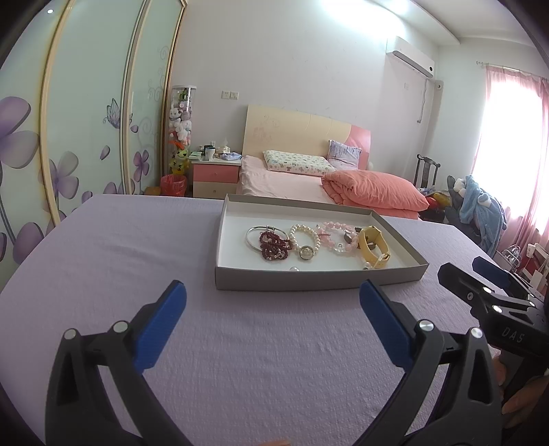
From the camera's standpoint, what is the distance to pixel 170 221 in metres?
0.337

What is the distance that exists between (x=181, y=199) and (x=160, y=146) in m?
1.921

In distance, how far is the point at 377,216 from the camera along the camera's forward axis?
16.95 inches

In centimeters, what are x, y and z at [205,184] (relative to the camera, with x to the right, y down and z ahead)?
(-65.2, -37.4, 191.3)

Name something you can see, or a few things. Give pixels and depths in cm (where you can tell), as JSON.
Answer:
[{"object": "yellow watch", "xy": [374, 247]}, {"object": "pearl bracelet", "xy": [305, 238]}, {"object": "pink bead bracelet", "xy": [338, 237]}, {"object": "dark red bead bracelet", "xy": [275, 245]}, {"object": "grey tray", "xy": [309, 279], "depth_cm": 23.4}]

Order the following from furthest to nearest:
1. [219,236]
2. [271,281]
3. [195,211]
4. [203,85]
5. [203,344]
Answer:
[203,85] > [195,211] > [219,236] > [271,281] > [203,344]

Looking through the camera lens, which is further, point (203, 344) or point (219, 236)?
point (219, 236)

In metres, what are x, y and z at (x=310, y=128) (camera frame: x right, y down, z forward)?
(0.390, -1.027, 2.077)

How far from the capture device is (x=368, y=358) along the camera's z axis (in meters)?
0.168

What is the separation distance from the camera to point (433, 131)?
2.208 m

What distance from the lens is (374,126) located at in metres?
2.214

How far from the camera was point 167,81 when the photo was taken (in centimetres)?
158.6

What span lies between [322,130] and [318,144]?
0.566ft

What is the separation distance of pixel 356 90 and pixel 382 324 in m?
2.658

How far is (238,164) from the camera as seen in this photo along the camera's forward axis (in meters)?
1.874

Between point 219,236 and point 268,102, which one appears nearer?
point 219,236

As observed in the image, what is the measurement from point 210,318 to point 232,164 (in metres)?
1.820

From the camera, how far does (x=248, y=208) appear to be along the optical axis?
1.303 feet
